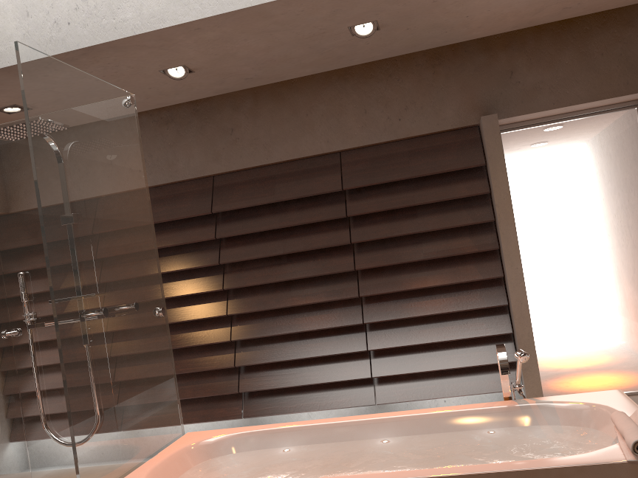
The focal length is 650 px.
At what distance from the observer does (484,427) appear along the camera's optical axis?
9.21 ft

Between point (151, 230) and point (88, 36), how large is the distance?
1062mm

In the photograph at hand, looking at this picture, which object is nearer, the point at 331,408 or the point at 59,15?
the point at 59,15

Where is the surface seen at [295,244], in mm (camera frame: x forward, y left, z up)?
(4677, 167, -40)

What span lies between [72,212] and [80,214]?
2.0 inches

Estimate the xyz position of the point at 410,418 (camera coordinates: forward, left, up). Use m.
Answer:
(2.90, -0.40, -0.80)

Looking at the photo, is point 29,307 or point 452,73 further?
point 452,73

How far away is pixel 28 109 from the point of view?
7.83 ft

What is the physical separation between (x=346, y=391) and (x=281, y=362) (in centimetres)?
52

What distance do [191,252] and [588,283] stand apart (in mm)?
2851

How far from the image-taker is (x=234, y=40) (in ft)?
11.8

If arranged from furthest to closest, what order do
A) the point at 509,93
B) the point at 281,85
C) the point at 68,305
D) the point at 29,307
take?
the point at 281,85 → the point at 509,93 → the point at 29,307 → the point at 68,305

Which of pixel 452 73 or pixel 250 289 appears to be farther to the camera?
pixel 250 289

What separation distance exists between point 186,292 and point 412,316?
1.66 m

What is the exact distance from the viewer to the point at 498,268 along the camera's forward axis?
4.40 m

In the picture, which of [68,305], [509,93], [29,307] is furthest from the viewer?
[509,93]

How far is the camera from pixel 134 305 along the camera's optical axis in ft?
9.60

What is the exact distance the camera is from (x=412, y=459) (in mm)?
2539

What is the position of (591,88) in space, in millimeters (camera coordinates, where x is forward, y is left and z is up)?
(4328, -1786, 988)

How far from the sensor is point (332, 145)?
468cm

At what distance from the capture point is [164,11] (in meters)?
3.25

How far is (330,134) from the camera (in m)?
4.68

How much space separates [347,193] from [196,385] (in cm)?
181
